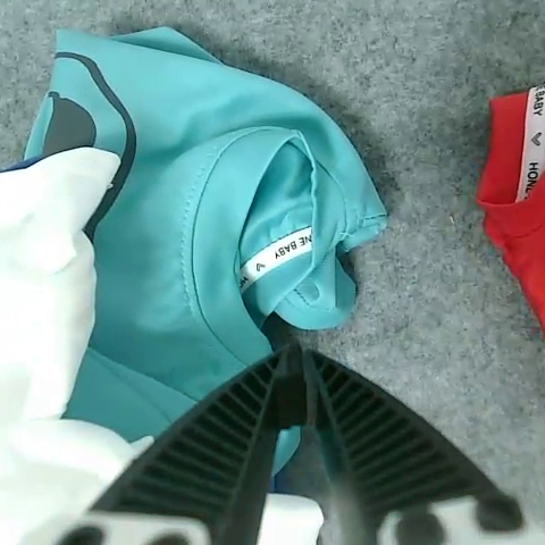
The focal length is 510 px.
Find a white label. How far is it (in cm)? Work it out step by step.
Location: (541, 101)
Edge pixels: (530, 191), (542, 85)
Apparent size = sqrt((542 - 530)^2 + (191 - 85)^2) = 107 px
True size: about 4.5 cm
Depth = focal length * true size / apparent size = 510 * 4.5 / 107 = 21.4 cm
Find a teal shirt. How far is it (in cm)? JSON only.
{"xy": [235, 165], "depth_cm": 21.0}
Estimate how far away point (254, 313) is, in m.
0.239
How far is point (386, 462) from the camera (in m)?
0.089
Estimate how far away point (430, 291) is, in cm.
24.3
